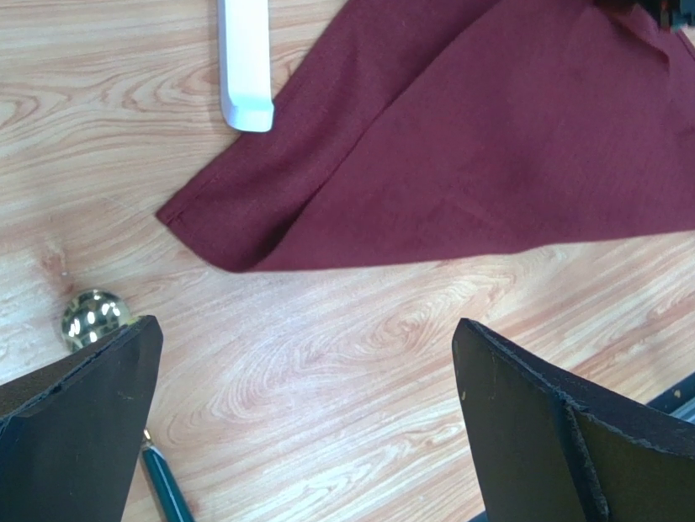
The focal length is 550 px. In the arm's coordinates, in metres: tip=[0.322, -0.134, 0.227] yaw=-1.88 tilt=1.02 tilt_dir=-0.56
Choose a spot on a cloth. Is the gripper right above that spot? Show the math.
Cloth: at (505, 122)
Spot straight below the gripper: (182, 322)
Gap right in the picture: about 0.264 m
Gap up in the picture: about 0.169 m
Picture right, in the arm's axes = (cos(yaw), sin(yaw)) = (cos(-1.88), sin(-1.88)) = (-0.304, -0.953)
Picture up, in the arm's axes = (-sin(yaw), cos(yaw)) = (0.953, -0.304)
Move = gap right * picture right + gap up * picture up = 0.264 * (-0.304, -0.953) + 0.169 * (0.953, -0.304) = (0.081, -0.303) m
New position = tip + move = (0.322, -0.134) + (0.081, -0.303) = (0.403, -0.437) m
Length of the move = sqrt(0.081^2 + (-0.303)^2) = 0.314 m
Lined up (within 0.02 m)? 0.314 >= 0.02, so no
